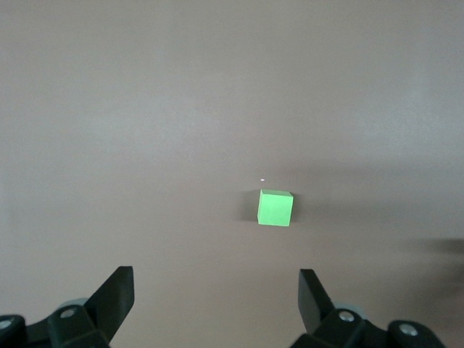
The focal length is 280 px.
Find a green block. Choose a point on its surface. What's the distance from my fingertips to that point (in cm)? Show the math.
Where the fingertips would meet: at (216, 283), depth ≈ 16.4 cm
Green block: at (276, 203), depth ≈ 53.8 cm
Ahead = object depth − fingertip depth = 53.8 − 16.4 = 37.4 cm
Right of the fingertips ≈ 9.1 cm
Down from the fingertips ≈ -1.2 cm
Straight-line distance = √(ahead² + right² + down²) = √(37.4² + 9.1² + (-1.2)²) = 38.5 cm
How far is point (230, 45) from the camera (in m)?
0.567
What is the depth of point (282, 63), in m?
0.567
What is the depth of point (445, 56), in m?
0.552
